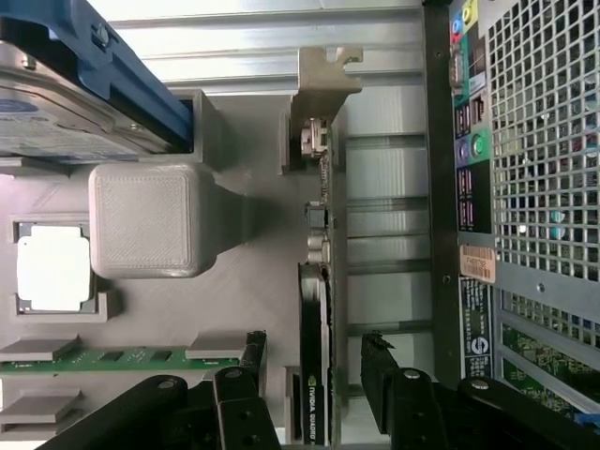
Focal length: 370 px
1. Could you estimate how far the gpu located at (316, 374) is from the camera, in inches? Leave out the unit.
6.1
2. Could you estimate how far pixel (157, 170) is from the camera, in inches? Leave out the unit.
3.5
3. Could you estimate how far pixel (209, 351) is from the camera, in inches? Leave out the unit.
8.1
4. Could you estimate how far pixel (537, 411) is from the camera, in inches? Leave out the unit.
3.3
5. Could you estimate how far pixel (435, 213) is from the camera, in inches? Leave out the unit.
8.6
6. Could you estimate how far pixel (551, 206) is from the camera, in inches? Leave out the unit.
5.4
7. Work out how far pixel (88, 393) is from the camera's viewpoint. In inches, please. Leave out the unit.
9.1
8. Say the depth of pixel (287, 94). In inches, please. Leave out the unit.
9.0
